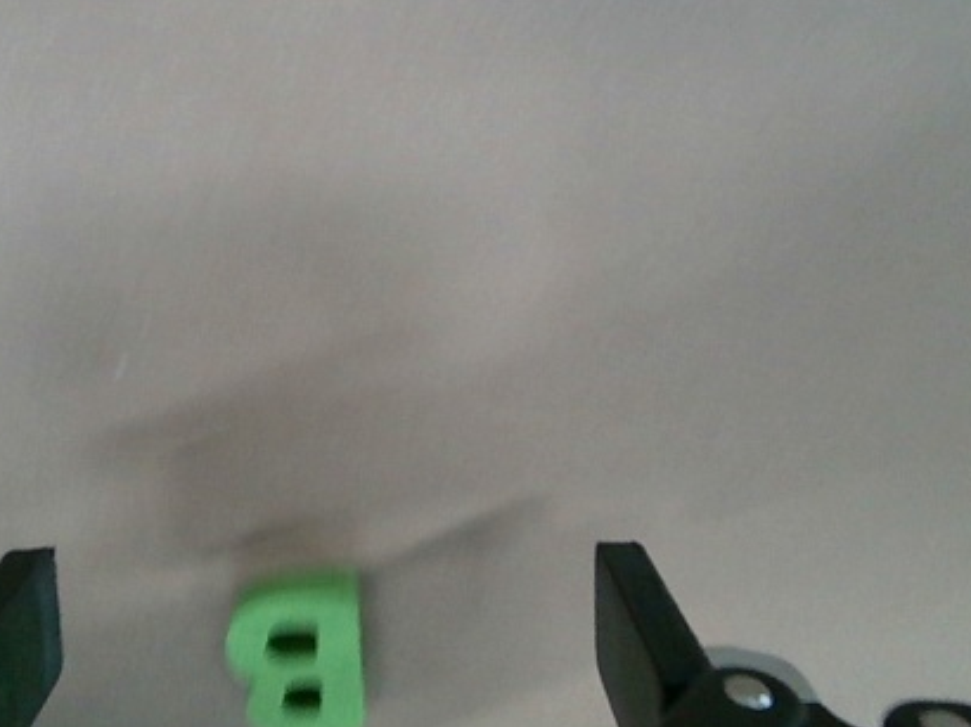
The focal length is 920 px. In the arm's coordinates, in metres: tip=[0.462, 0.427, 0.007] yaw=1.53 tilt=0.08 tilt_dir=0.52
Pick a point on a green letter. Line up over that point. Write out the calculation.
Green letter: pixel (294, 628)
Where the gripper would land: (327, 527)
Offset right in the picture ≈ -0.006 m
Offset up in the picture ≈ -0.017 m
Picture right, in the arm's axes = (cos(yaw), sin(yaw)) = (cos(1.53), sin(1.53)) = (0.041, 0.999)
Picture up, in the arm's axes = (-sin(yaw), cos(yaw)) = (-0.999, 0.041)
Move = offset right · picture right + offset up · picture up = -0.006 · (0.041, 0.999) + (-0.017) · (-0.999, 0.041) = (0.017, -0.007) m
Goal = tip + move = (0.462, 0.427) + (0.017, -0.007) = (0.479, 0.420) m
Length of the move = √(0.017² + (-0.007)²) = 0.018 m
Lined up already (within 0.02 m)? 0.018 < 0.02, so yes
